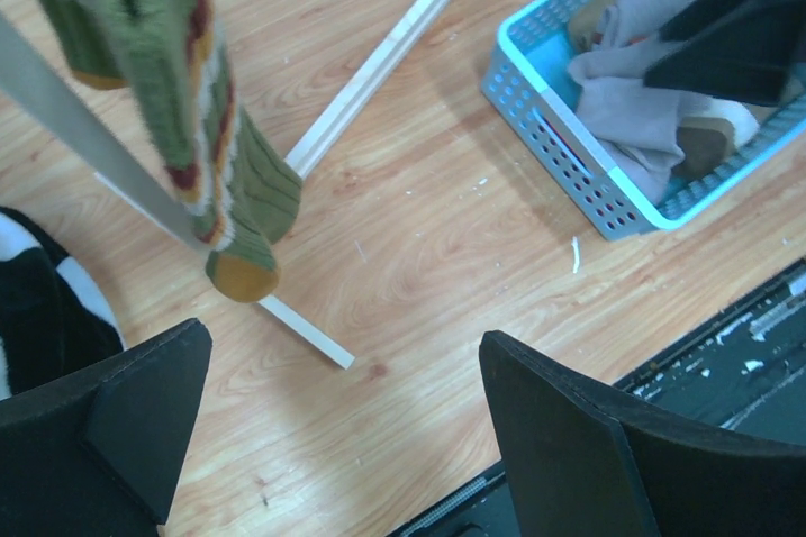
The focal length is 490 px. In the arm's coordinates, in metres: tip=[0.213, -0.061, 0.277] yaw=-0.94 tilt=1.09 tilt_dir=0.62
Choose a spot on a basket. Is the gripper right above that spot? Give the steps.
Basket: pixel (553, 144)
Spot straight below the gripper: (333, 361)
Gap right in the picture: about 0.184 m
Gap up in the picture: about 0.185 m
Picture right, in the arm's axes = (cos(yaw), sin(yaw)) = (cos(-0.94), sin(-0.94)) = (0.590, -0.808)
Picture up, in the arm's axes = (-sin(yaw), cos(yaw)) = (0.808, 0.590)
Move = gap right * picture right + gap up * picture up = 0.184 * (0.590, -0.808) + 0.185 * (0.808, 0.590) = (0.258, -0.040) m
Goal = tip + move = (0.213, -0.061) + (0.258, -0.040) = (0.471, -0.101) m
Distance to move = sqrt(0.258^2 + (-0.040)^2) = 0.261 m
Lined up (within 0.02 m)? 0.261 >= 0.02, so no
